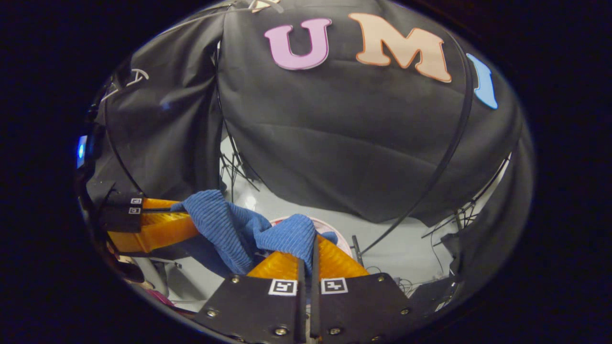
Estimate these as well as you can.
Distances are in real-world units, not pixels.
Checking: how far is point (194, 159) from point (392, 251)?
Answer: Roughly 144.8 centimeters in a straight line.
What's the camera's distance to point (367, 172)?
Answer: Around 67.0 centimeters.
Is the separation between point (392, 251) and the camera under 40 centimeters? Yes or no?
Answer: No.
